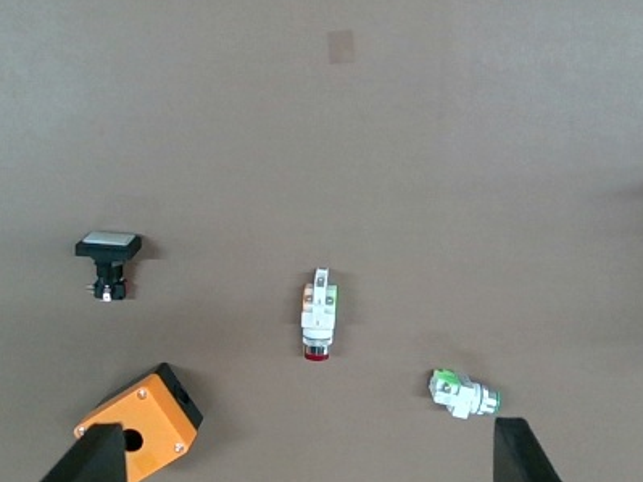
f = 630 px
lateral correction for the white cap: Left.
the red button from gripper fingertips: 402 millimeters.
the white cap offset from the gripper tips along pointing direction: 394 millimeters.
